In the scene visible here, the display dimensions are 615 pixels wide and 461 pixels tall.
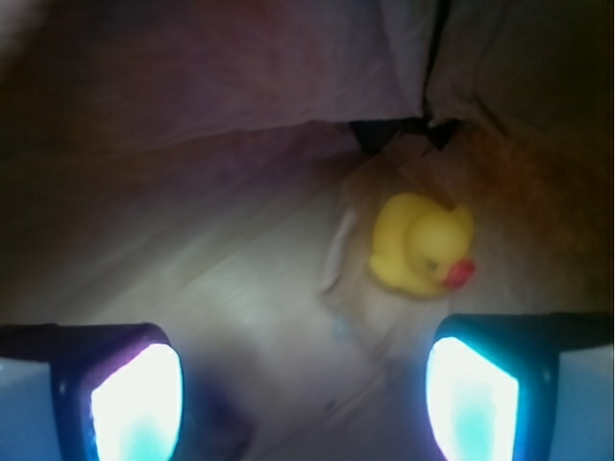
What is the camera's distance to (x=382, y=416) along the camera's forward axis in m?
0.10

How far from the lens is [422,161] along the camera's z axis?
126 millimetres

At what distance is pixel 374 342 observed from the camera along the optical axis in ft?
0.37

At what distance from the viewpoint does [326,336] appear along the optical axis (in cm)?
11.3

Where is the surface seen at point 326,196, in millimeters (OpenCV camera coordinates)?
(14, -16, 130)

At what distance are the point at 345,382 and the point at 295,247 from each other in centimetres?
5.2

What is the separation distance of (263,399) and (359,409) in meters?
0.03

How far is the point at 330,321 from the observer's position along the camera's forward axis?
4.52 inches

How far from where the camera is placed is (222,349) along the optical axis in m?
0.11

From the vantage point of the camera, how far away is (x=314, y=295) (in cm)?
11.8

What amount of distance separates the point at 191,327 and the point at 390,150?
0.10m

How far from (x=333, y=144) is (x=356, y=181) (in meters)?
0.02

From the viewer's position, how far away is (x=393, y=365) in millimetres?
109

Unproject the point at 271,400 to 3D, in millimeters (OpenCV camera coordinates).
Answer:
(-7, 57, 107)
